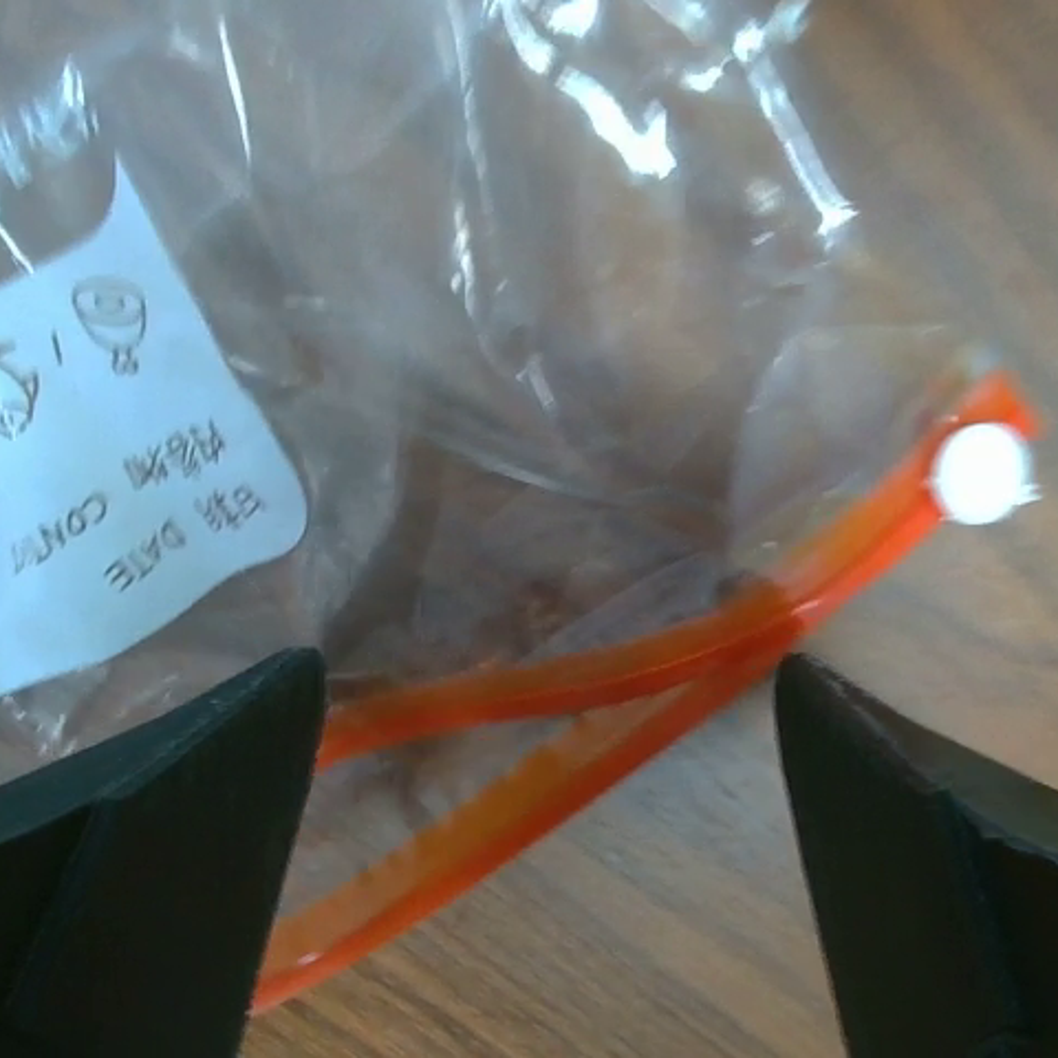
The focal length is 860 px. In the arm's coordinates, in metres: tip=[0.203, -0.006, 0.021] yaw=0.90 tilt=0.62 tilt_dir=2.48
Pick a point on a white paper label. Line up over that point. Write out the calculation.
White paper label: pixel (82, 472)
Going straight down, the gripper lands at: (547, 672)
Error right in the image ≈ -0.078 m
Error up in the image ≈ 0.035 m
Image right, in the arm's axes = (cos(yaw), sin(yaw)) = (cos(0.90), sin(0.90)) = (0.622, 0.783)
Image up, in the arm's axes = (-sin(yaw), cos(yaw)) = (-0.783, 0.622)
Move = error right · image right + error up · image up = -0.078 · (0.622, 0.783) + 0.035 · (-0.783, 0.622) = (-0.076, -0.039) m
Goal = tip + move = (0.203, -0.006) + (-0.076, -0.039) = (0.127, -0.045) m
Length of the move = √((-0.076)² + (-0.039)²) = 0.085 m
Lined up before the move (within 0.02 m)? 0.085 ≥ 0.02, so no
